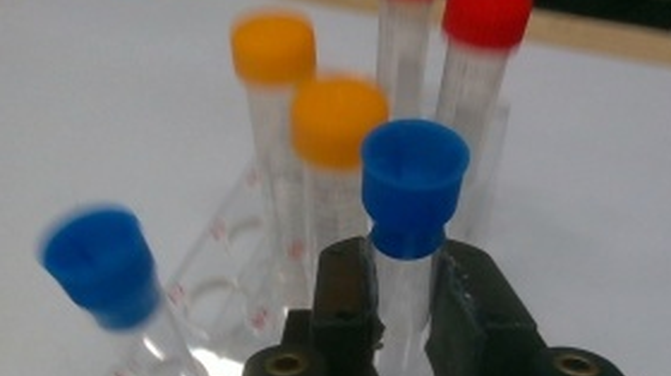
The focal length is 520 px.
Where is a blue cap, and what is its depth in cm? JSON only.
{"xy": [415, 154], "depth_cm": 7.0}
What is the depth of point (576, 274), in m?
0.237
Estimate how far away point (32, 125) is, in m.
0.297
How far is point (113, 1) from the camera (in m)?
0.400
